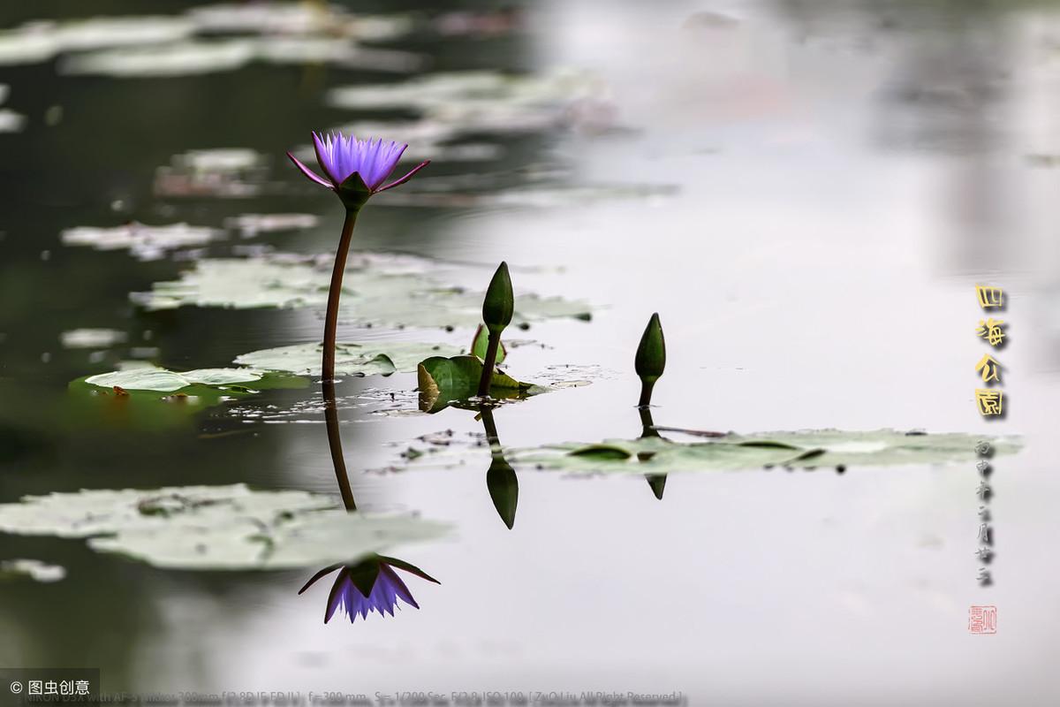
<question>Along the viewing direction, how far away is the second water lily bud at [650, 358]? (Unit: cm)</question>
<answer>around 155.4 centimeters</answer>
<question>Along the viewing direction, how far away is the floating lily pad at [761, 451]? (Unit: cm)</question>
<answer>around 142.5 centimeters</answer>
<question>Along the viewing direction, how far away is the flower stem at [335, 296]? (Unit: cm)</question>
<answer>around 159.9 centimeters</answer>
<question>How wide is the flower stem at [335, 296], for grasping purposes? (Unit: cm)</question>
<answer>around 0.8 centimeters</answer>
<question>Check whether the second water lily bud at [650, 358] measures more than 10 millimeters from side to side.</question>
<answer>yes</answer>
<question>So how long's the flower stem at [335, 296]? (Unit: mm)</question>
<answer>around 134 millimeters</answer>
